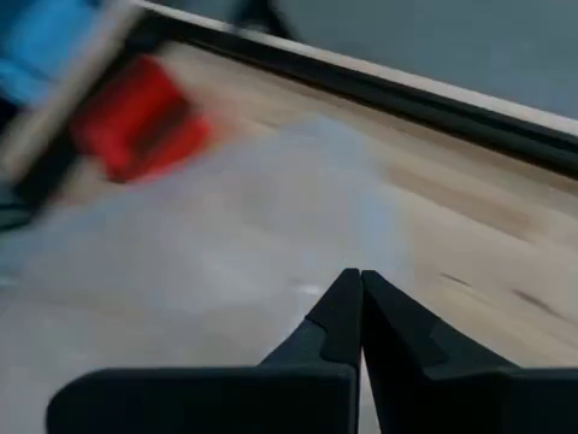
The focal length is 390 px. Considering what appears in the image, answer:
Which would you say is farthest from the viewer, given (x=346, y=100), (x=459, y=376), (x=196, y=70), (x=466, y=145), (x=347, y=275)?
(x=196, y=70)

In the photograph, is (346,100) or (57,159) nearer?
(346,100)

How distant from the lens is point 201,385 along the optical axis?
0.118ft

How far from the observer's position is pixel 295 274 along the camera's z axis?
12.32 inches

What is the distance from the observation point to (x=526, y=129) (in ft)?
0.855

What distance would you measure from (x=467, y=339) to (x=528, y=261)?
216 millimetres

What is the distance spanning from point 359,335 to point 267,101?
0.357 metres

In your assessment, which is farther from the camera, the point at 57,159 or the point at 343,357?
the point at 57,159

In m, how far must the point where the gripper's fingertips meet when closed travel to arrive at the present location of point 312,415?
0.074

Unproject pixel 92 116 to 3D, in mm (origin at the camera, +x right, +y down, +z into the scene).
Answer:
(-216, -111, 449)

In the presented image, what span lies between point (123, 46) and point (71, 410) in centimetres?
59.1

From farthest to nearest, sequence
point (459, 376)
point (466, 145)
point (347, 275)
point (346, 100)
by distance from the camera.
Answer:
point (346, 100) > point (466, 145) > point (347, 275) > point (459, 376)

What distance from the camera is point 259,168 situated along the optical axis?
1.215ft

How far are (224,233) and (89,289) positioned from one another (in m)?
0.163

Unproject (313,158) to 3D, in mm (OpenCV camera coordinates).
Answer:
(23, -52, 347)

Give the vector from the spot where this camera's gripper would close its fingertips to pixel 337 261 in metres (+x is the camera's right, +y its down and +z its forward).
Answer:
(0.018, 0.015, 0.193)

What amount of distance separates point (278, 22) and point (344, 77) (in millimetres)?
144

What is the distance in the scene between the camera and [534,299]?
23.1 centimetres

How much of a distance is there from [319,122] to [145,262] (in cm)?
21.5

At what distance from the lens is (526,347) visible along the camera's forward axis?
22.4 centimetres

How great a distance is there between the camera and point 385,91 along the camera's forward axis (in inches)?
12.90

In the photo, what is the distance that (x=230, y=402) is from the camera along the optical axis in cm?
3.6

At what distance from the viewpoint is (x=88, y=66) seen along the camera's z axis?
564 millimetres

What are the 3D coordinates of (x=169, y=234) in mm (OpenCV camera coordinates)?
(-115, 17, 390)

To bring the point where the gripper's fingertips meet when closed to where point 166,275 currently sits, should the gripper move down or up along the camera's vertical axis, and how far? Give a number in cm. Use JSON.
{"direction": "down", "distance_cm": 3.5}

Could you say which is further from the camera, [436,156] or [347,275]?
[436,156]

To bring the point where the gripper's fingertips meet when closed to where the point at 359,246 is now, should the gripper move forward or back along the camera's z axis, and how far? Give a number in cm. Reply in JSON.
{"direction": "forward", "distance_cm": 18.9}
